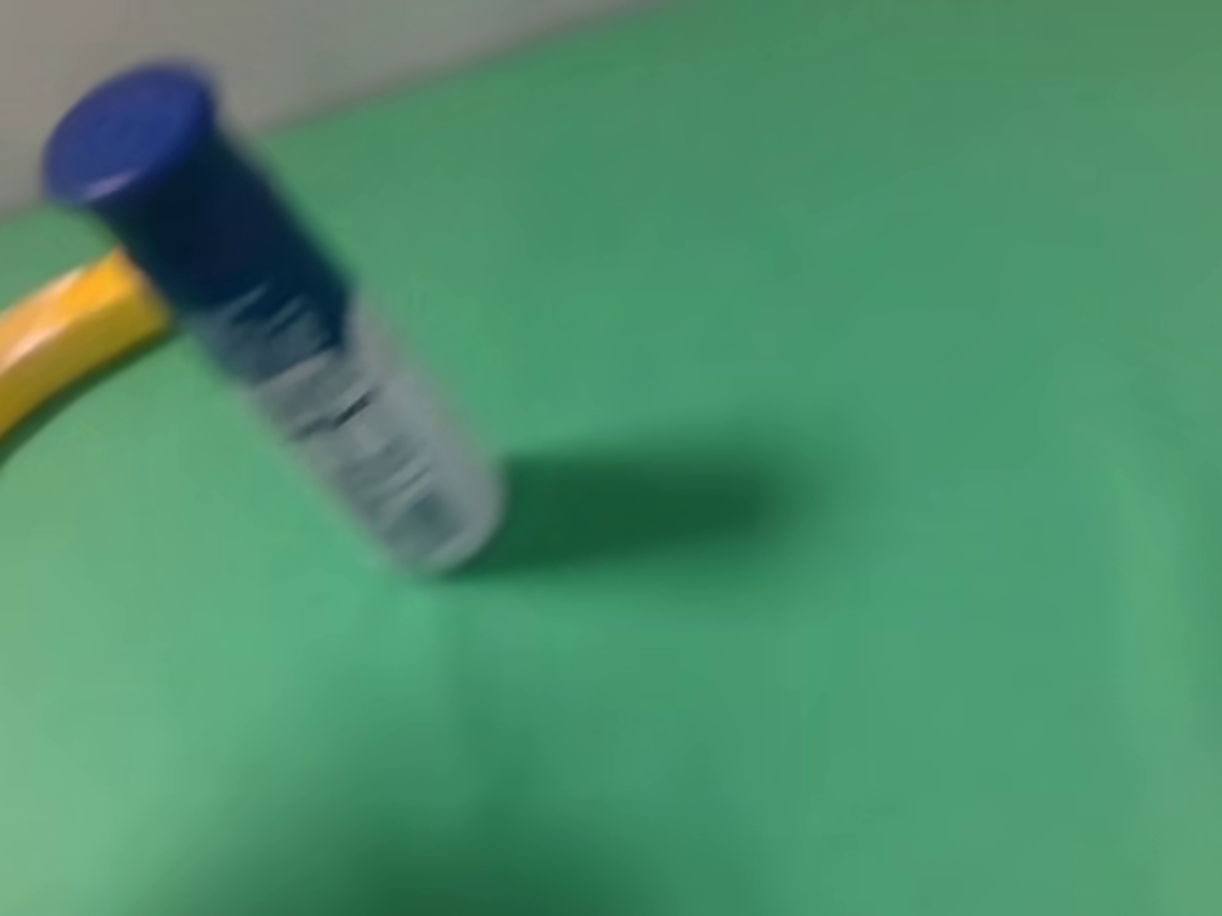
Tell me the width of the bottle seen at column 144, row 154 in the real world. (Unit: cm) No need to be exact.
4 centimeters.
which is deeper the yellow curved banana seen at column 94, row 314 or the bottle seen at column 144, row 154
The yellow curved banana.
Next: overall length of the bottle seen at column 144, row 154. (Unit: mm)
170 millimeters.
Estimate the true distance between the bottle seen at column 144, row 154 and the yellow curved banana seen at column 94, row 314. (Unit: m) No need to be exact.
0.25 meters.
